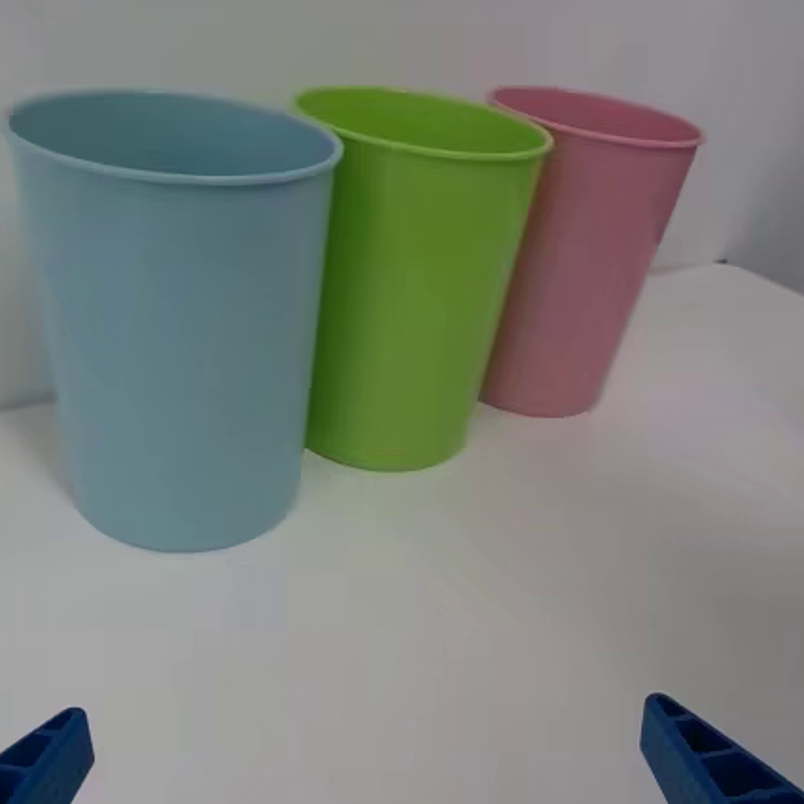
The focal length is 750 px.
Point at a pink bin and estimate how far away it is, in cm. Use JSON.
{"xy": [585, 256], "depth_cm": 53.8}
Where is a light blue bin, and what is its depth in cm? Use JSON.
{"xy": [169, 311], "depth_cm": 33.0}
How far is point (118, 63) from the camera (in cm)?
41.6
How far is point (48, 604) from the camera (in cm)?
38.1
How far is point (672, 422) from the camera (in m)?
0.651
